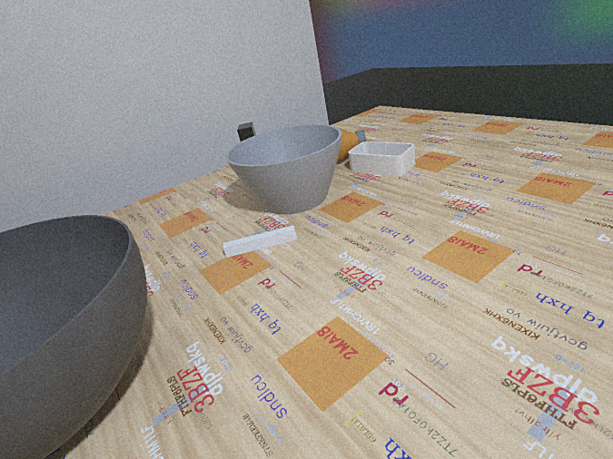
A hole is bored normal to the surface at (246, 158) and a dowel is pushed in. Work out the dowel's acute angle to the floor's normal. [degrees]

70

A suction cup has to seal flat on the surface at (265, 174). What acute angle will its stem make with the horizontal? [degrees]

18

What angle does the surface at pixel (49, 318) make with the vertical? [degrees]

43

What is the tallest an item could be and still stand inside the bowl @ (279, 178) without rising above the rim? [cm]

8.3

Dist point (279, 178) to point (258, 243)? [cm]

8.4

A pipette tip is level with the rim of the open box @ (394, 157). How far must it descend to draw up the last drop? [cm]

2.7

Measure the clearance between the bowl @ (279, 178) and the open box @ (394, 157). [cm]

4.9

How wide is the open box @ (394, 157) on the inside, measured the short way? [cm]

4.9

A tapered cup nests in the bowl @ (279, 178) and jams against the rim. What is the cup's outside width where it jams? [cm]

15.3

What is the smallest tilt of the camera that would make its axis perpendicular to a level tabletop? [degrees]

60

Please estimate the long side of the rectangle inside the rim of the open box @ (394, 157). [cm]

8.7

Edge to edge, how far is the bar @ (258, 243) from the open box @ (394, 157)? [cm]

18.9

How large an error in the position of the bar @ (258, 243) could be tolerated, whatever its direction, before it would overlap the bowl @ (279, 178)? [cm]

4.6

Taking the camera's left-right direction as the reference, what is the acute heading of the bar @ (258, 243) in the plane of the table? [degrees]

10

